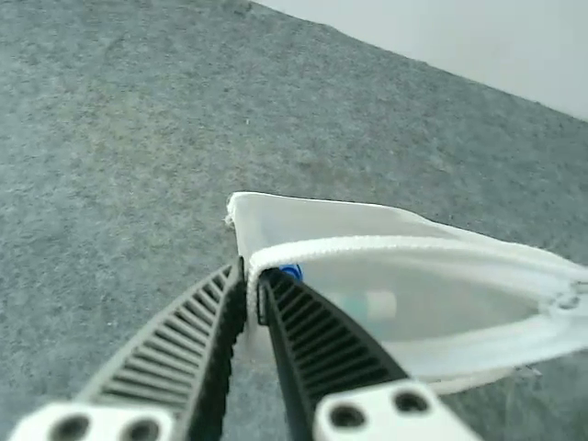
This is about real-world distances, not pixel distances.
the spot at (x=555, y=107) to the spot at (x=67, y=84) straight line: 46.9 centimetres
sensor-to-spot at (x=32, y=162) distance: 32.1 centimetres
measured depth of the spot at (x=555, y=107): 42.9 centimetres
more distant of the spot at (x=32, y=248) / the spot at (x=407, y=125): the spot at (x=407, y=125)
the spot at (x=32, y=248) → the spot at (x=407, y=125) length: 32.2 centimetres
straight-line distance the spot at (x=472, y=390) to the spot at (x=32, y=162): 36.2 centimetres
